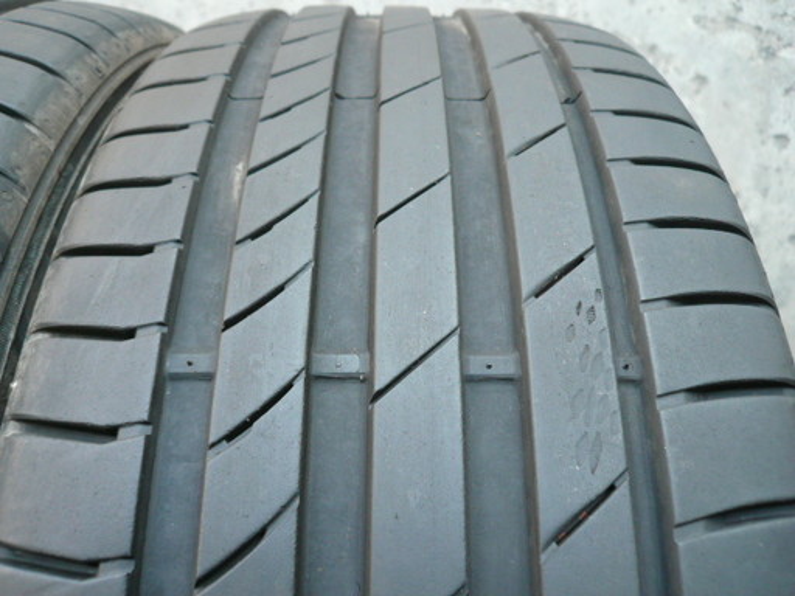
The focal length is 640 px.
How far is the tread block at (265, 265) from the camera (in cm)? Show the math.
Edges: (315, 195), (225, 319)
Actual span ≈ 4.2 cm
Apparent span = √((315 − 225)² + (319 − 195)²) = 153 px
Depth = focal length × actual span / apparent span = 640 × 4.2 / 153 = 17.6 cm
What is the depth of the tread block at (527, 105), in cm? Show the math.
Edges: (507, 64), (533, 143)
Actual span ≈ 2.8 cm
Apparent span = √((533 − 507)² + (143 − 64)²) = 83 px
Depth = focal length × actual span / apparent span = 640 × 2.8 / 83 = 21.6 cm
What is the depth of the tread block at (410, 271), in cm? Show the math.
Edges: (448, 178), (375, 390)
Actual span ≈ 6.0 cm
Apparent span = √((448 − 375)² + (390 − 178)²) = 224 px
Depth = focal length × actual span / apparent span = 640 × 6.0 / 224 = 17.1 cm
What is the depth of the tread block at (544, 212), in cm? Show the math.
Edges: (563, 129), (525, 297)
Actual span ≈ 5.0 cm
Apparent span = √((563 − 525)² + (297 − 129)²) = 172 px
Depth = focal length × actual span / apparent span = 640 × 5.0 / 172 = 18.6 cm
